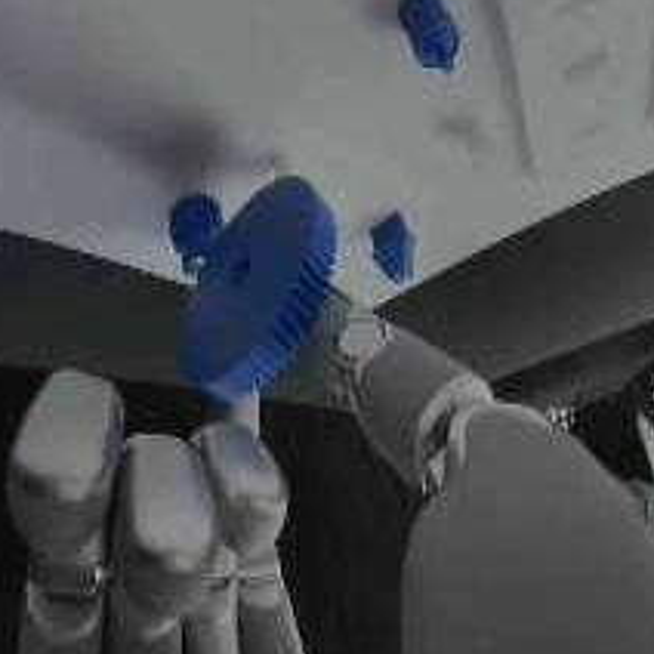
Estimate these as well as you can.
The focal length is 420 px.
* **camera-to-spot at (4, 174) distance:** 0.114 m
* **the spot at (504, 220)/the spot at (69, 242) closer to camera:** The spot at (69, 242)
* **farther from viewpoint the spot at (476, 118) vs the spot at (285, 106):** The spot at (476, 118)
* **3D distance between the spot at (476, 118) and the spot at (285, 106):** 0.077 m
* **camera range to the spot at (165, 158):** 0.139 m
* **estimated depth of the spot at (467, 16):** 0.119 m
